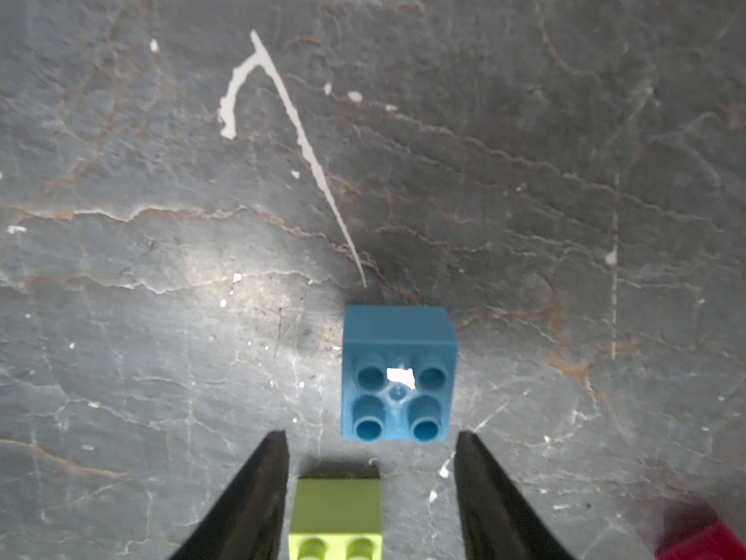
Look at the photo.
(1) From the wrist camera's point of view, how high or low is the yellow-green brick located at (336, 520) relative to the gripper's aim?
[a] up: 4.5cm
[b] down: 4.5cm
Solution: [b]
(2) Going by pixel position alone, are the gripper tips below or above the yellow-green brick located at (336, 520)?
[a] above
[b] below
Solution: [a]
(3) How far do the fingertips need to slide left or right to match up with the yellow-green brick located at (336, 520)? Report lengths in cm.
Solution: left: 1.4cm
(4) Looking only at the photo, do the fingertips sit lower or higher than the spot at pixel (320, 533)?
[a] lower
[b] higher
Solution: [b]
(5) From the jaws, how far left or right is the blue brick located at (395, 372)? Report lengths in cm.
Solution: right: 0.5cm
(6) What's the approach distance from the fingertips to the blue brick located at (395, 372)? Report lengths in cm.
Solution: 0.9cm
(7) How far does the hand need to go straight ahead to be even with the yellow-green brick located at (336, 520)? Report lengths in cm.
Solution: 0.7cm
